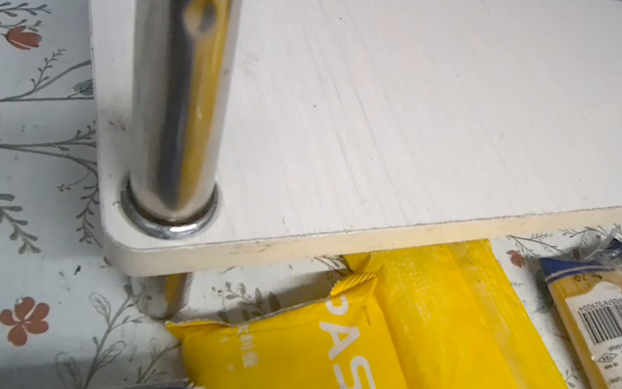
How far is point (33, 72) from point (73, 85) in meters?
0.019

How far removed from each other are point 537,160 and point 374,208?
10.5 centimetres

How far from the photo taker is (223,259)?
0.542 ft

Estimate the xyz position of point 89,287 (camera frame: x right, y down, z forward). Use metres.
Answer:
(-0.088, 0.035, 0.203)

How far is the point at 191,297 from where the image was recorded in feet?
0.699

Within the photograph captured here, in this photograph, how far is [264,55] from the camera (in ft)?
0.710

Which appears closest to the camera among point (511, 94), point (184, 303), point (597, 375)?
point (184, 303)

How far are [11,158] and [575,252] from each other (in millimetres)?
319

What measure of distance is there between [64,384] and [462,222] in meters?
0.161

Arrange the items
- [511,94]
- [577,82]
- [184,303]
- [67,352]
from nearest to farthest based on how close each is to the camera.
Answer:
[67,352] → [184,303] → [511,94] → [577,82]

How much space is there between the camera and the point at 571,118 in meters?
0.267

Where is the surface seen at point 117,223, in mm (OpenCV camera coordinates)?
(-58, 8, 152)

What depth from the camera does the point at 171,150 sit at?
13.2cm

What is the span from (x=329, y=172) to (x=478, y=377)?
0.103 meters

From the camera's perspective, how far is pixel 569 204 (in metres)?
0.223

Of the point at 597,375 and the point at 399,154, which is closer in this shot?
the point at 399,154

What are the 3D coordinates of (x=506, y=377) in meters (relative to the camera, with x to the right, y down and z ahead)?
(0.085, 0.074, 0.199)

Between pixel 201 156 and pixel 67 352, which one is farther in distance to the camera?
pixel 67 352

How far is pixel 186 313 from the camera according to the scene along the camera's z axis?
20.8cm

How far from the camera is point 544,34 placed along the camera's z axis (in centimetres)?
31.6

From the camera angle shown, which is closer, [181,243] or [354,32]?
[181,243]

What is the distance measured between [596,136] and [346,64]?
0.153 metres

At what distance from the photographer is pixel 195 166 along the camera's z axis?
0.457ft
